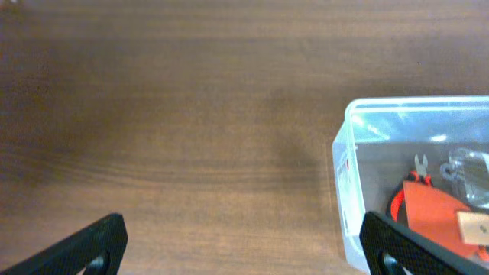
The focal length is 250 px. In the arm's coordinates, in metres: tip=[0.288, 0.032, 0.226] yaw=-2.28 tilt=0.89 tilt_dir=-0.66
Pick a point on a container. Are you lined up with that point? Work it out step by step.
Container: at (396, 128)
Going straight down, the gripper lands at: (254, 243)
Offset right in the image ≈ 0.186 m
Offset up in the image ≈ 0.136 m
Image right, in the arm's axes = (cos(yaw), sin(yaw)) = (cos(-2.28), sin(-2.28)) = (-0.651, -0.759)
Image up, in the arm's axes = (-sin(yaw), cos(yaw)) = (0.759, -0.651)
Move = offset right · image right + offset up · image up = 0.186 · (-0.651, -0.759) + 0.136 · (0.759, -0.651) = (-0.018, -0.230) m
Goal = tip + move = (0.288, 0.032) + (-0.018, -0.230) = (0.270, -0.198) m
Length of the move = √((-0.018)² + (-0.230)²) = 0.231 m
Lined up (within 0.02 m)? 0.231 ≥ 0.02, so no
